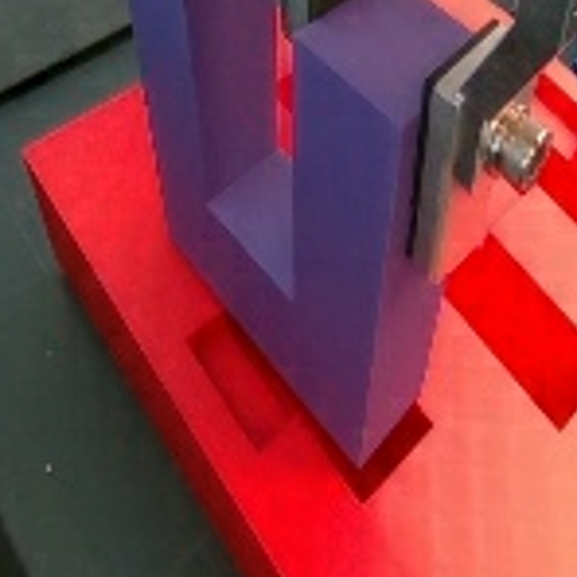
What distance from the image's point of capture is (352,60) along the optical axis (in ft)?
0.408

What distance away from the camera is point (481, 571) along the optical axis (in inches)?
7.13

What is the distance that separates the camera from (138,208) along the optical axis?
24.0cm

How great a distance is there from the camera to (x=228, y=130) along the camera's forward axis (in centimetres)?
19.2

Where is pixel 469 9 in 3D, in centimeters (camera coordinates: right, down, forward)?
(9.4, -10.8, 31.1)

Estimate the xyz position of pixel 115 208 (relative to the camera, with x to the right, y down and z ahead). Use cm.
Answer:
(-6.5, -2.3, 23.9)

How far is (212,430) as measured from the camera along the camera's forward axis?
7.85 inches

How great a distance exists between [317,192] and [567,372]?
0.490ft

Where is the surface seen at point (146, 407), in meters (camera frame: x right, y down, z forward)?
(-0.057, 0.036, 0.252)

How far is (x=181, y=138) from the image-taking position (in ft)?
0.638

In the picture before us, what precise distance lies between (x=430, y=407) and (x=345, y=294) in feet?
0.229

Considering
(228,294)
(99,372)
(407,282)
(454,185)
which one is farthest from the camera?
(99,372)

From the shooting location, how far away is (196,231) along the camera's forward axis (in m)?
0.213

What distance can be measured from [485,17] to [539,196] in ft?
0.304

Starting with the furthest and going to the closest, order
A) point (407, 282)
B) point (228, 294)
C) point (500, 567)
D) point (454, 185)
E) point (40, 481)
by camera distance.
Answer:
point (40, 481) → point (228, 294) → point (500, 567) → point (407, 282) → point (454, 185)

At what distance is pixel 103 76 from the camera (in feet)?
1.159

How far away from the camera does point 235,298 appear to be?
20.8 centimetres

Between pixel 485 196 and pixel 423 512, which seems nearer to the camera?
pixel 485 196

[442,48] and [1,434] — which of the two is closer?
[442,48]

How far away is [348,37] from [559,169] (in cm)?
19.7

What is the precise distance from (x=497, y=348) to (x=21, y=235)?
22.5 centimetres

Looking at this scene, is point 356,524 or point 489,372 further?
point 489,372

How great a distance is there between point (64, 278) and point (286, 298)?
14.9cm
